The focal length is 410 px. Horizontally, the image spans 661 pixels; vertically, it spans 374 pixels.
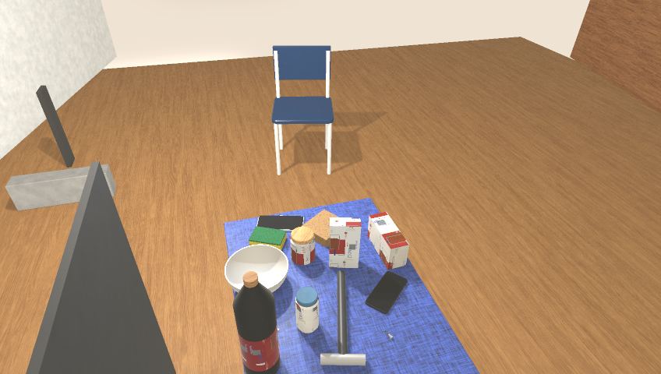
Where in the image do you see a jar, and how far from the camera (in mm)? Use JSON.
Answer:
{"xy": [307, 309], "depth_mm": 1027}

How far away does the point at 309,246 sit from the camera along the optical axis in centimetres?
124.4

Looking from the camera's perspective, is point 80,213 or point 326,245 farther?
point 326,245

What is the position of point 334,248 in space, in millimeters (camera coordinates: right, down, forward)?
(10, 185, 1233)

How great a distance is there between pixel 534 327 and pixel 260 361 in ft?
5.48

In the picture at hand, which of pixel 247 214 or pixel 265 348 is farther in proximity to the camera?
pixel 247 214

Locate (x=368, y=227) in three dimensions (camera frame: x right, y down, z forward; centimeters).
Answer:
(12.6, 13.6, 137.9)

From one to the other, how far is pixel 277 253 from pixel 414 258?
1.39 meters

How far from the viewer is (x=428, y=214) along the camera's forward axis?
278.8 cm

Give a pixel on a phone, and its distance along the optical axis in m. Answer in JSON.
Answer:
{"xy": [386, 292], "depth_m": 1.194}

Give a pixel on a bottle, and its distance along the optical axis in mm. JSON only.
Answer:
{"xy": [256, 326], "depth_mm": 863}

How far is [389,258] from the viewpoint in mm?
1246

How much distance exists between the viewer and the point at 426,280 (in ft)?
7.60

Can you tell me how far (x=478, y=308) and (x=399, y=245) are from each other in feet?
3.88

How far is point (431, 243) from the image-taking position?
2.56m

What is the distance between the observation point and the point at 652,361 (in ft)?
6.35

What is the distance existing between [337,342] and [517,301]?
153.2 cm

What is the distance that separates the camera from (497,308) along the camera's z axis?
7.101 ft

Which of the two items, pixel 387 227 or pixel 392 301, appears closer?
pixel 392 301

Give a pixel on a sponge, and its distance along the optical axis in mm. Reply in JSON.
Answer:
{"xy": [268, 237], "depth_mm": 1340}

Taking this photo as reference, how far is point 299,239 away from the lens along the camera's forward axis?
123.2 centimetres
